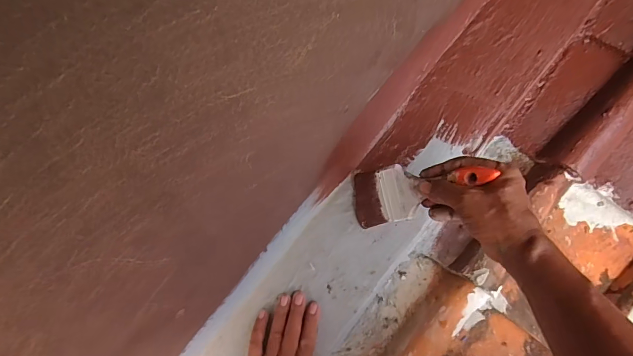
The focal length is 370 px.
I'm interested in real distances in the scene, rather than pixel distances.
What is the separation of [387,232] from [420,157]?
122mm

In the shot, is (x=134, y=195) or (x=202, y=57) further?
(x=134, y=195)

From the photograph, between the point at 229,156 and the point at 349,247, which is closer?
the point at 229,156

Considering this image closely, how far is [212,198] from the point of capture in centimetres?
29.0

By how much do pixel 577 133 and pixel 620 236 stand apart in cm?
16.9

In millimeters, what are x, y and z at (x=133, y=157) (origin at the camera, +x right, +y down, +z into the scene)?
(-96, -11, 194)

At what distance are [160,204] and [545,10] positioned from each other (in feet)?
2.005

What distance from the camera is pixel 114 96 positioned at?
6.42 inches

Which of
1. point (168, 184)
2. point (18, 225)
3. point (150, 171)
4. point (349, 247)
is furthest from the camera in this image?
point (349, 247)

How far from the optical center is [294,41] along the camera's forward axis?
24.4cm

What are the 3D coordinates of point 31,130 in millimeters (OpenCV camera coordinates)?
(-109, -18, 142)

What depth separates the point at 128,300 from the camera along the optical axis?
281mm

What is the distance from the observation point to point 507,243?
36.1 cm

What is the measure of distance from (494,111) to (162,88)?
0.507 metres

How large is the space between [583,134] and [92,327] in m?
0.661

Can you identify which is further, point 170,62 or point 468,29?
point 468,29

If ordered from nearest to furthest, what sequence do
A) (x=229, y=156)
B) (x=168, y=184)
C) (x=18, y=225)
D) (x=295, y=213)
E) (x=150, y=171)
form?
1. (x=18, y=225)
2. (x=150, y=171)
3. (x=168, y=184)
4. (x=229, y=156)
5. (x=295, y=213)

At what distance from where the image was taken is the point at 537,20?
0.560 m

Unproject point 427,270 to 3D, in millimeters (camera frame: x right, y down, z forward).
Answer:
(183, 153, 613)

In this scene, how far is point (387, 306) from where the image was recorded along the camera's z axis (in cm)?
61.0

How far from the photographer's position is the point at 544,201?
0.558 meters

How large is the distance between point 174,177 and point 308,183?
23.6 centimetres

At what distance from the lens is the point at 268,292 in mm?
555
